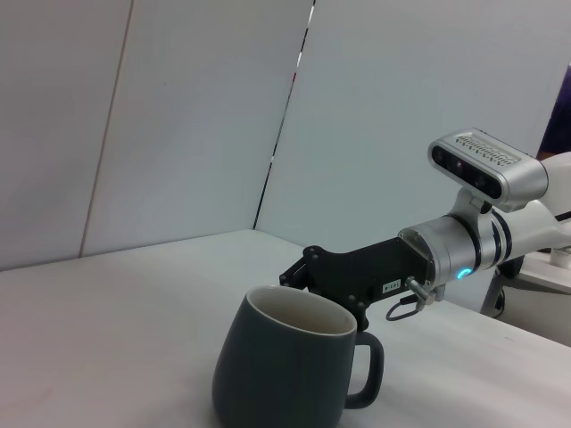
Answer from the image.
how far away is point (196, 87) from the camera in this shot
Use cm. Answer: Depth: 68.4 cm.
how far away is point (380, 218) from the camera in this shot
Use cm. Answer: Depth: 91.8 cm.
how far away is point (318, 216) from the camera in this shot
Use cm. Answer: Depth: 96.0 cm.
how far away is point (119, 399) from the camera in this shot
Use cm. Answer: Depth: 37.0 cm.
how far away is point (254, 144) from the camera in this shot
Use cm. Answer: Depth: 87.0 cm.
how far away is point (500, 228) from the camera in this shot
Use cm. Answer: Depth: 46.8 cm.
